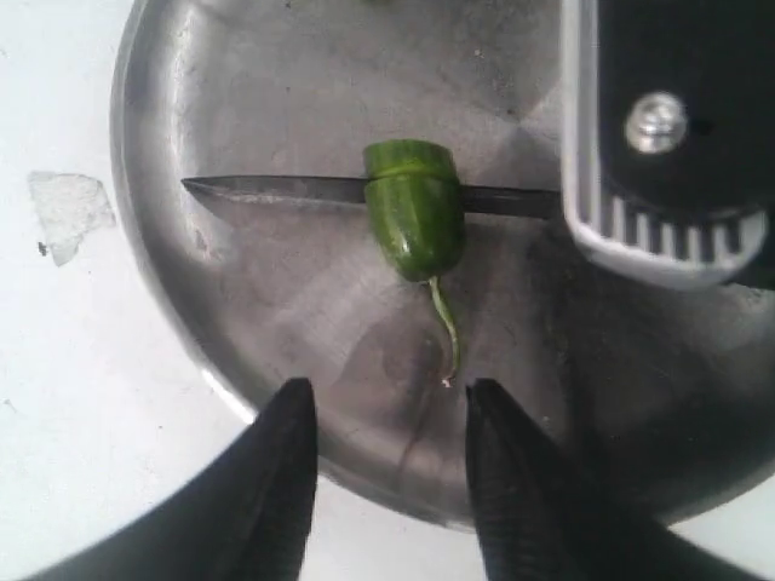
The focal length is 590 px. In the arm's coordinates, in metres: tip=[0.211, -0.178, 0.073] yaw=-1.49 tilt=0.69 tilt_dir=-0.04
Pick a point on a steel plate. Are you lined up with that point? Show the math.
Steel plate: pixel (158, 241)
Where the gripper would land if lowered straight down: (372, 435)
Gap right in the image: about -0.065 m
Gap up in the image: about 0.055 m
Image right, in the arm's axes = (cos(yaw), sin(yaw)) = (cos(-1.49), sin(-1.49)) = (0.081, -0.997)
Image up, in the arm's axes = (-sin(yaw), cos(yaw)) = (0.997, 0.081)
Move = gap right * image right + gap up * image up = -0.065 * (0.081, -0.997) + 0.055 * (0.997, 0.081) = (0.050, 0.069) m
Goal = tip + move = (0.211, -0.178) + (0.050, 0.069) = (0.261, -0.109) m
Distance to move = sqrt(0.050^2 + 0.069^2) = 0.085 m
Lined up (within 0.02 m)? 0.085 >= 0.02, so no
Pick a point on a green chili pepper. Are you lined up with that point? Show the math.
Green chili pepper: pixel (417, 219)
Where the gripper would land if lowered straight down: (372, 435)
Gap right in the image: about 0.008 m
Gap up in the image: about 0.053 m
Image right, in the arm's axes = (cos(yaw), sin(yaw)) = (cos(-1.49), sin(-1.49)) = (0.081, -0.997)
Image up, in the arm's axes = (-sin(yaw), cos(yaw)) = (0.997, 0.081)
Move = gap right * image right + gap up * image up = 0.008 * (0.081, -0.997) + 0.053 * (0.997, 0.081) = (0.053, -0.004) m
Goal = tip + move = (0.211, -0.178) + (0.053, -0.004) = (0.264, -0.182) m
Distance to move = sqrt(0.053^2 + (-0.004)^2) = 0.053 m
Lined up (within 0.02 m)? 0.053 >= 0.02, so no
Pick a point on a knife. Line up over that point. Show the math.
Knife: pixel (267, 190)
Where the gripper would land if lowered straight down: (372, 435)
Gap right in the image: about -0.034 m
Gap up in the image: about 0.075 m
Image right, in the arm's axes = (cos(yaw), sin(yaw)) = (cos(-1.49), sin(-1.49)) = (0.081, -0.997)
Image up, in the arm's axes = (-sin(yaw), cos(yaw)) = (0.997, 0.081)
Move = gap right * image right + gap up * image up = -0.034 * (0.081, -0.997) + 0.075 * (0.997, 0.081) = (0.072, 0.040) m
Goal = tip + move = (0.211, -0.178) + (0.072, 0.040) = (0.283, -0.138) m
Distance to move = sqrt(0.072^2 + 0.040^2) = 0.082 m
Already lined up (within 0.02 m)? 0.082 >= 0.02, so no
